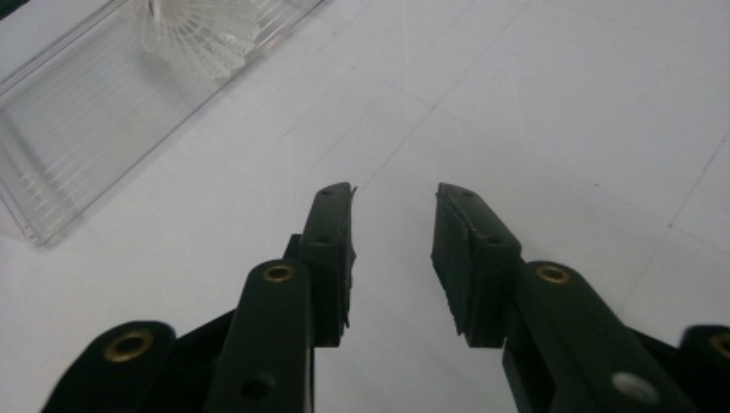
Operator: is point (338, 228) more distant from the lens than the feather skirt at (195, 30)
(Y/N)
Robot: N
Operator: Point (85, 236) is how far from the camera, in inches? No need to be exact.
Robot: Depth: 8 in.
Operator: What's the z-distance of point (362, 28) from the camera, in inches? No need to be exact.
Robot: I'd estimate 10 in.
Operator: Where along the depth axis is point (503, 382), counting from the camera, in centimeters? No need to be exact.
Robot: About 14 cm from the camera.
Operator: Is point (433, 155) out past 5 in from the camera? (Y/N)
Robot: Y
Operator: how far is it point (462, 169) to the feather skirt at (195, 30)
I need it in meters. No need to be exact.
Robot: 0.23 m or so.
